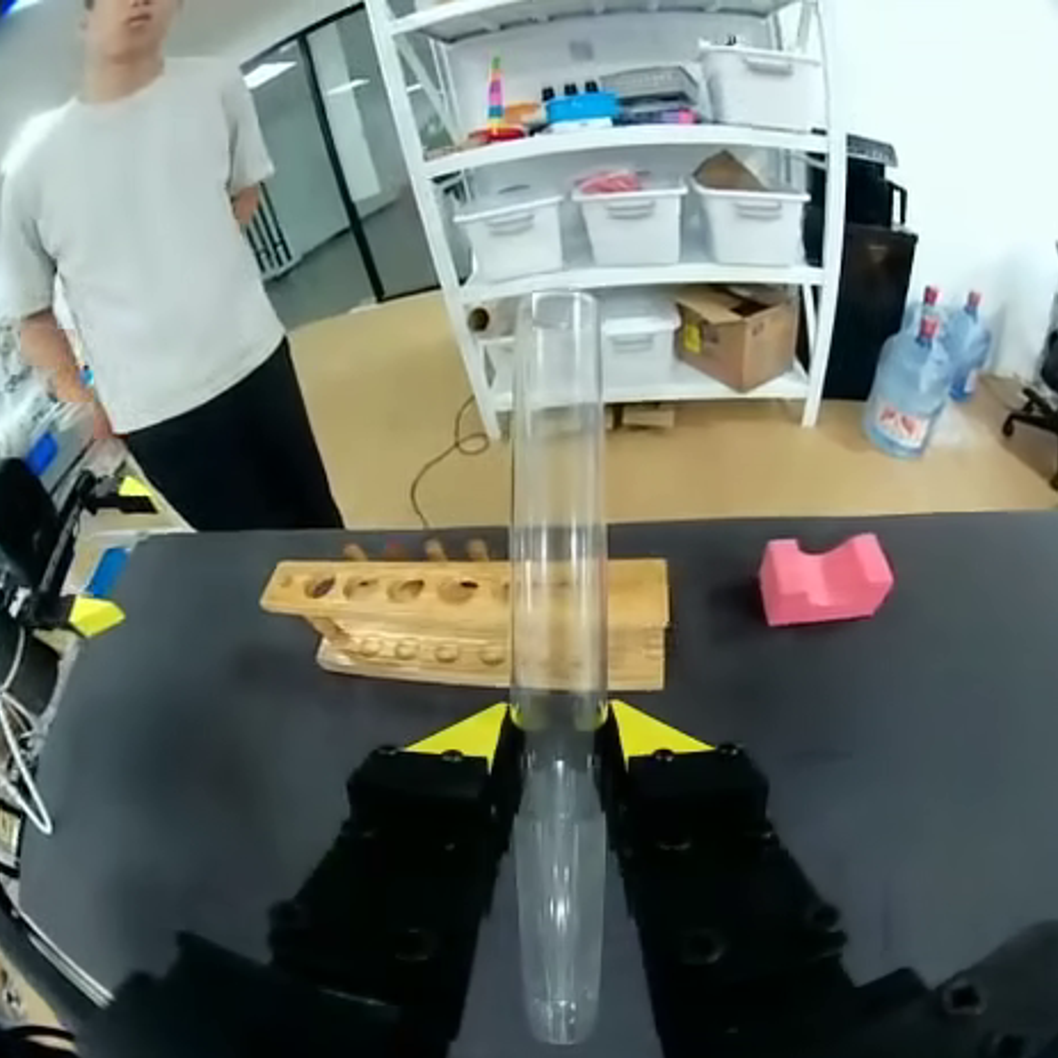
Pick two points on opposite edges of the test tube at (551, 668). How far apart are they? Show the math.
True size: about 2.1 cm
Endpoints: (512, 669), (603, 667)
Size in the image = sqrt((603 - 512)^2 + (669 - 667)^2) = 91 px
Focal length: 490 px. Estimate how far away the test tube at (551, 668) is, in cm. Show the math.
Distance from the camera = focal length * true size / size in the image = 490 * 2.1 / 91 = 11.3 cm
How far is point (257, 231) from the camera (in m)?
2.522
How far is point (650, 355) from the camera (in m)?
1.423
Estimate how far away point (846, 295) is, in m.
1.290
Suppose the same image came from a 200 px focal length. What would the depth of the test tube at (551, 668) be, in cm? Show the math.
Distance from the camera = focal length * true size / size in the image = 200 * 2.1 / 91 = 4.6 cm
